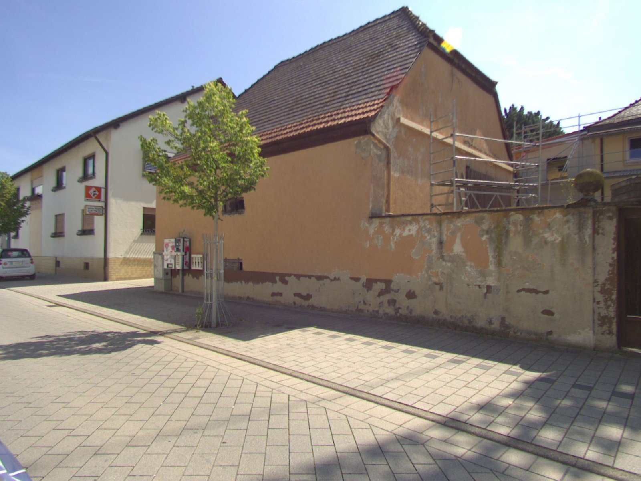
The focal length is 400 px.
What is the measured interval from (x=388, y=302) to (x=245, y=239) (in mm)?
4856

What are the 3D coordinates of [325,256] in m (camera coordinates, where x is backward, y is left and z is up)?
(-9.46, -0.11, -0.36)

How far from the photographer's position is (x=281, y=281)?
1040 centimetres

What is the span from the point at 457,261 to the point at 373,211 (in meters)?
2.15

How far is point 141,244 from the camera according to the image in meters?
19.2

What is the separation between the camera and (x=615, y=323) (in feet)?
19.3

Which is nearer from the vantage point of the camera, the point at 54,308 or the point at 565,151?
the point at 54,308

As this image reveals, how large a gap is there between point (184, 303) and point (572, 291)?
8.95 meters

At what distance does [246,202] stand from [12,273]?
14571mm

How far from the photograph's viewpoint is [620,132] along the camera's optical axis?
19639 millimetres

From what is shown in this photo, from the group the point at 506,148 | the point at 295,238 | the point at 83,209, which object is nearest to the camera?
the point at 295,238

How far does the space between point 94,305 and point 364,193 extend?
7.84 meters

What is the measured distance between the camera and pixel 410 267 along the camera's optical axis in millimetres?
8013

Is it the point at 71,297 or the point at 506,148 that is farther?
the point at 506,148

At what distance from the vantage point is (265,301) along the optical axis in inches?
425

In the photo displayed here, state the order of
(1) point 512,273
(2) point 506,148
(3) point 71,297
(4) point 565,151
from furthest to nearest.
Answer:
1. (4) point 565,151
2. (2) point 506,148
3. (3) point 71,297
4. (1) point 512,273

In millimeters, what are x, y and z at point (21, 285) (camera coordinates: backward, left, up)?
(-16520, 12763, -1852)

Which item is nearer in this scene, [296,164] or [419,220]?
[419,220]

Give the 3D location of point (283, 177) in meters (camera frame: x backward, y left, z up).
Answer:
(-10.42, 0.97, 1.59)

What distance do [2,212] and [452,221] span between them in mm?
23077

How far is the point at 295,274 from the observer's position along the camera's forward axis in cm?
1007

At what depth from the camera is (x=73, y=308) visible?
10186 millimetres

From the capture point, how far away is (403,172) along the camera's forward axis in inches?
381
